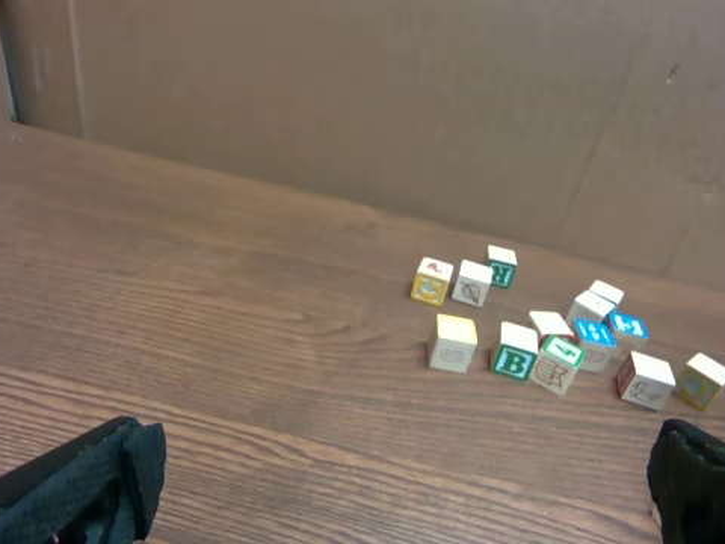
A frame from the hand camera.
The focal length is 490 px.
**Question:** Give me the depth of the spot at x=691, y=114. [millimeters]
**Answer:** ~516 mm

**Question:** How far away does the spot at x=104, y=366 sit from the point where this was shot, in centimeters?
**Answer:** ~32.4 cm

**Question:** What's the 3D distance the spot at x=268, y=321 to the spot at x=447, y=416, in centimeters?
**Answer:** ~15.8 cm

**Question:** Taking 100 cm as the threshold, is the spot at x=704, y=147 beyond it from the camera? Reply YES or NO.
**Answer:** NO

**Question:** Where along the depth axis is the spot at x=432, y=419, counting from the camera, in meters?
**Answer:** ~0.332 m

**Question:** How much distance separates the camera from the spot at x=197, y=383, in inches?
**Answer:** ~12.8 in

